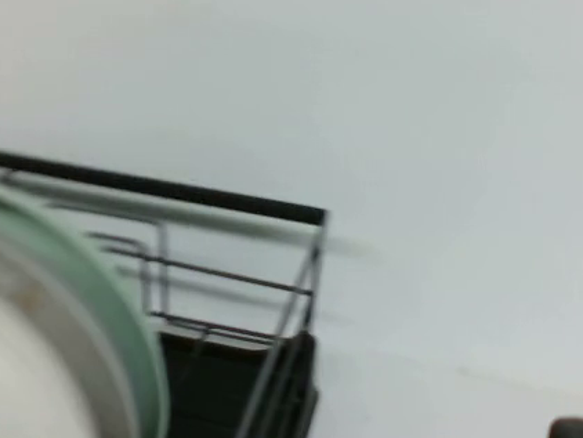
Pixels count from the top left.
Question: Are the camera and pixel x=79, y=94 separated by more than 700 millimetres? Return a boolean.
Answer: False

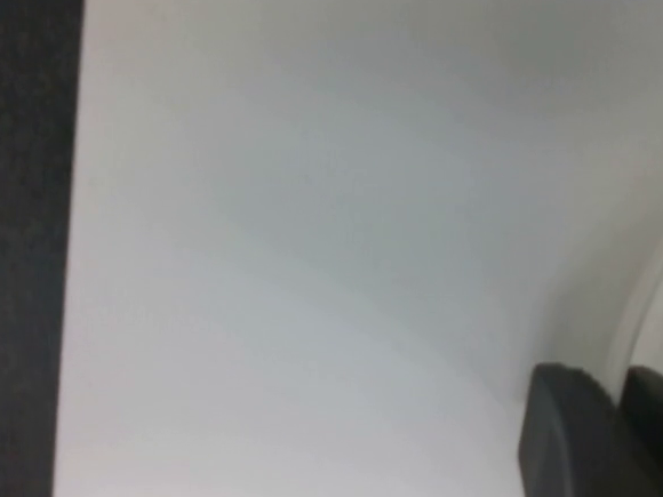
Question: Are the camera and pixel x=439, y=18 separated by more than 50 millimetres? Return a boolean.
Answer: True

